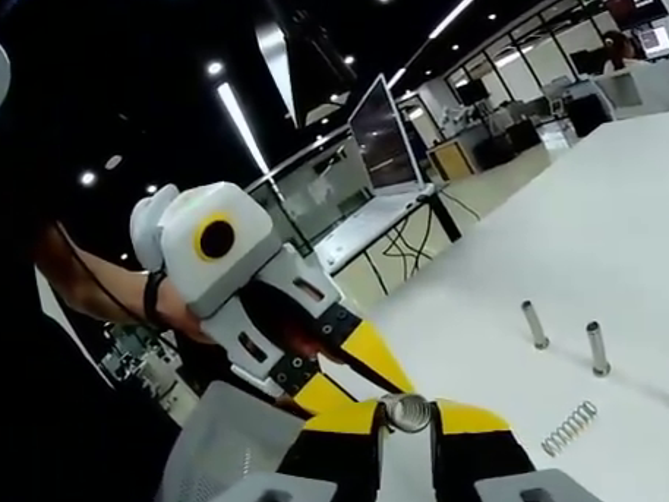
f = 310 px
### The pins at (596, 347) is how far from the camera?
1) 16.8 cm
2) 54.0 cm
3) 30.1 cm
4) 9.4 cm
1)

### At what distance from the camera does the point at (413, 331) appear?
1) 45.4 cm
2) 82.4 cm
1)

### Distance between the point at (496, 231) and the pins at (596, 347) please
1) 23.4 cm
2) 43.3 cm
2)

### In the actual world, the point at (172, 312) is how far from the point at (395, 372)?
1) 10.5 cm
2) 21.1 cm
3) 5.2 cm
4) 42.5 cm
2)

